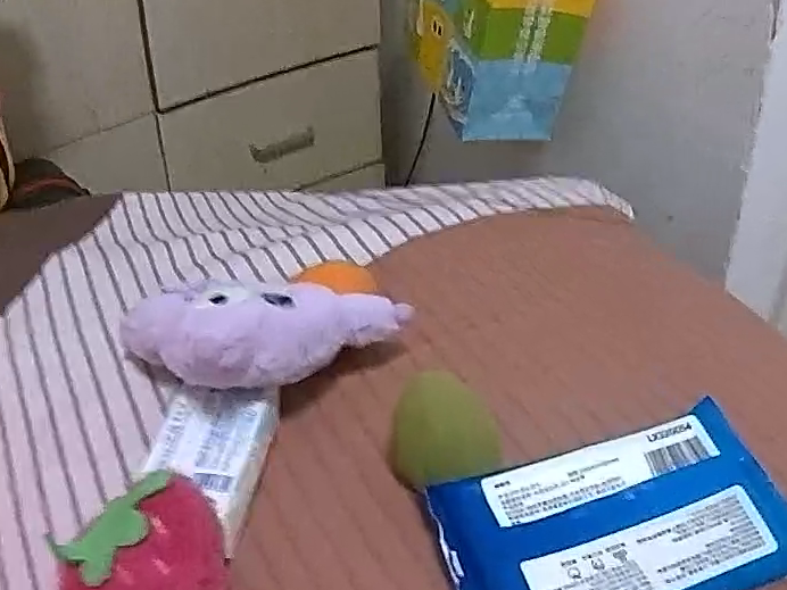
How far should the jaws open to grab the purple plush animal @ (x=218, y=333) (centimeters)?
3.9
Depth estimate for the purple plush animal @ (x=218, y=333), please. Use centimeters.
30.5
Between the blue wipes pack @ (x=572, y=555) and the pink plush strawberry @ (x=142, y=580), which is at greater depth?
blue wipes pack
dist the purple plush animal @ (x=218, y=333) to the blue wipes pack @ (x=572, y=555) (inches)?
6.0
